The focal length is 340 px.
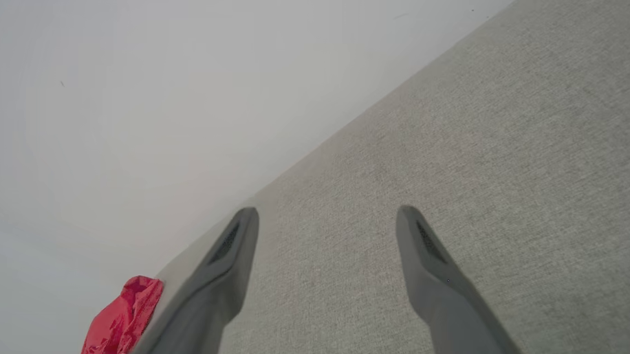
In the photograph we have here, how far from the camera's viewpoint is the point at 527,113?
0.23m

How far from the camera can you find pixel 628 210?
156 mm

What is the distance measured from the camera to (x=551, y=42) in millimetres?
255

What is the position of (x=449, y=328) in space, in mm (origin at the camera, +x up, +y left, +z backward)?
(-31, -28, -71)

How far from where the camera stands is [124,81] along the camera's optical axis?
1.976 feet

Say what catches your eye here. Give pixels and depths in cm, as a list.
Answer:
- garment (115, 334): 52.1 cm

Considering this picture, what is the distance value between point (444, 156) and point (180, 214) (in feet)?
2.32

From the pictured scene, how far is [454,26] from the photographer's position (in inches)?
20.44

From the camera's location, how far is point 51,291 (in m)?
0.96

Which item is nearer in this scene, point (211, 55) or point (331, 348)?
point (331, 348)

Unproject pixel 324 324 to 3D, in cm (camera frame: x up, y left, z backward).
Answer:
(-10.7, -0.8, -25.5)

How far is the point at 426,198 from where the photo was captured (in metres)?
0.25

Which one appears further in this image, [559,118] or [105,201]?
[105,201]

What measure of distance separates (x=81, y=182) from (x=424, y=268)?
0.88 metres

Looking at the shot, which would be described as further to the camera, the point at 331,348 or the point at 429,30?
the point at 429,30

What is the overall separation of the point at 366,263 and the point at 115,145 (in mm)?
636

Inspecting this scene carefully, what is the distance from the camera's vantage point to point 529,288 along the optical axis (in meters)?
0.17

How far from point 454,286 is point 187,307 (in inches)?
2.31
